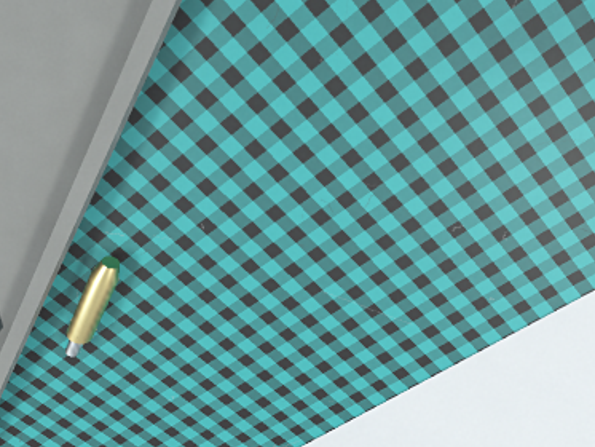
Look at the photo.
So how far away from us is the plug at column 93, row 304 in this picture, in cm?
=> 20.9
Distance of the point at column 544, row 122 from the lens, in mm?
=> 172
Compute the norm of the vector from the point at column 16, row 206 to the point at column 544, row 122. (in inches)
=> 6.9
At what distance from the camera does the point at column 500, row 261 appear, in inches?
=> 7.9
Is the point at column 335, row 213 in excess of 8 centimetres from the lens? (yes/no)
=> Yes.
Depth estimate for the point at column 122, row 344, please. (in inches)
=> 9.2
